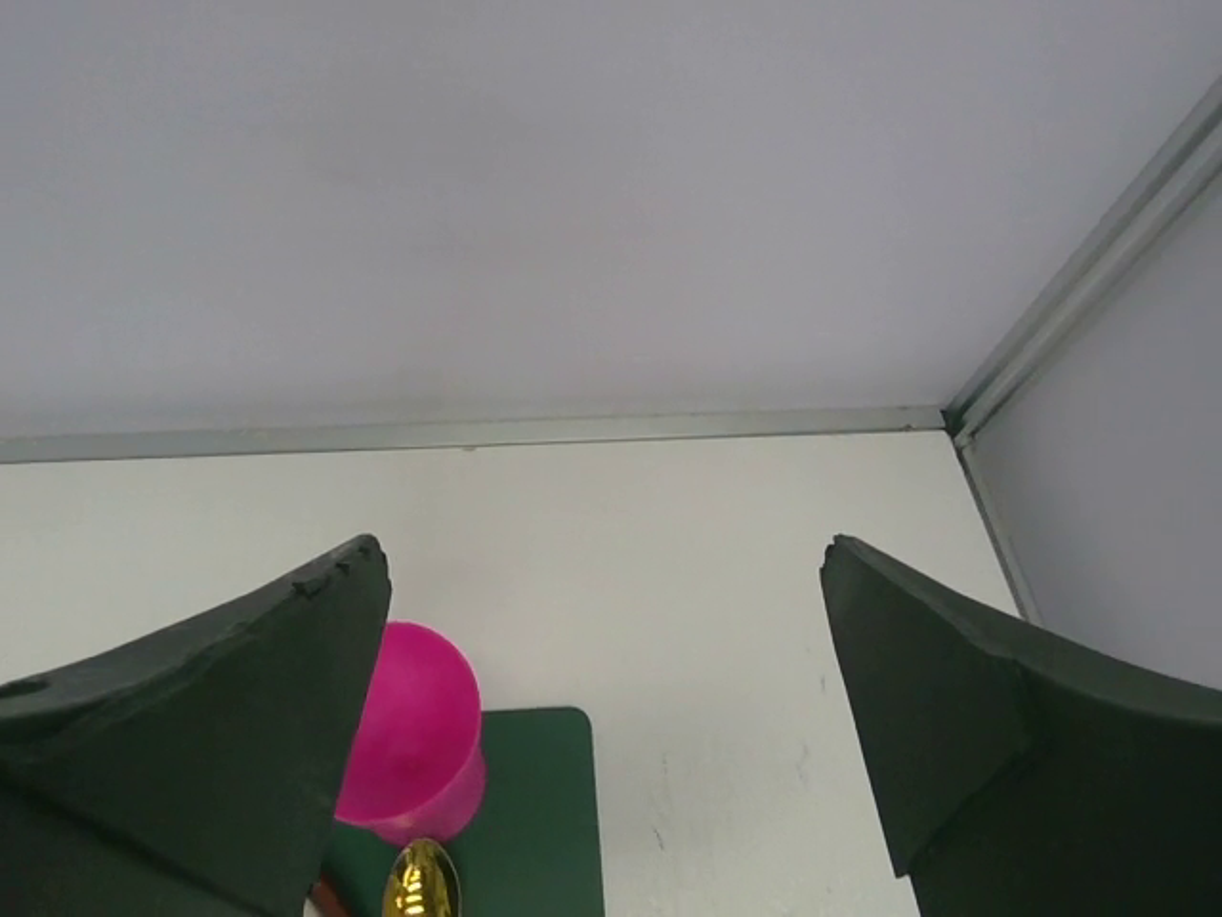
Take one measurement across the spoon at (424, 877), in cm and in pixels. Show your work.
True size ≈ 3.6 cm
Opposite edges: (390, 877), (457, 877)
Apparent size = 457 - 390 = 67 px
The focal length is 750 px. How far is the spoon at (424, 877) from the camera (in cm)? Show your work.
Depth = focal length * true size / apparent size = 750 * 3.6 / 67 = 40.3 cm
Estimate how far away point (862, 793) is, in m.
0.473
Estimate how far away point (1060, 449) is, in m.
0.575
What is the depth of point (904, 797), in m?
0.110
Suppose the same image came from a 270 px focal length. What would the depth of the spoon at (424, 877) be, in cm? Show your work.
Depth = focal length * true size / apparent size = 270 * 3.6 / 67 = 14.5 cm
